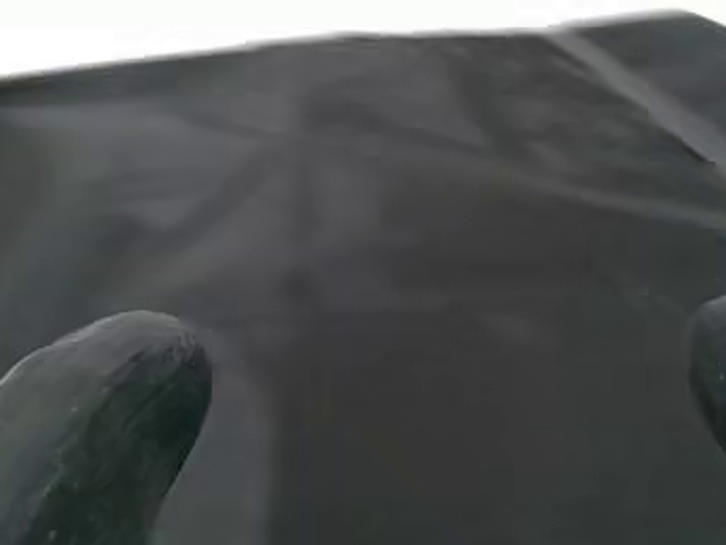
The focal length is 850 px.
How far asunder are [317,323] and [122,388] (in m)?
0.225

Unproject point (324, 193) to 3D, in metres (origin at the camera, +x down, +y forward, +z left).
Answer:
(-0.036, 0.382, 0.017)

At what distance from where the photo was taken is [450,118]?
0.444m

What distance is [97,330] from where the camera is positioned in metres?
0.090

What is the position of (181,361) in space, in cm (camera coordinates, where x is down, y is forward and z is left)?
(1.0, 9.4, 2.0)

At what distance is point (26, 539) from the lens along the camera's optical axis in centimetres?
6.2

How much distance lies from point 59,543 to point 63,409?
0.012 m

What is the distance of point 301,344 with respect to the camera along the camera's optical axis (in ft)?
0.967

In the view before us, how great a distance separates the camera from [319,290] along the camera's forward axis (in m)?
0.322

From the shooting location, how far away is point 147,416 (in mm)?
83

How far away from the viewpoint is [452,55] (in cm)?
53.7

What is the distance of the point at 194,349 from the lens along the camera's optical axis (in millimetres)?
99

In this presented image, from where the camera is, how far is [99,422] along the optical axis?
0.075 m

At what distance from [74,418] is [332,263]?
265mm

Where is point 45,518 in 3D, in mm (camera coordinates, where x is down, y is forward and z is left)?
(18, 65, 24)

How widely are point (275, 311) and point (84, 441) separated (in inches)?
9.52
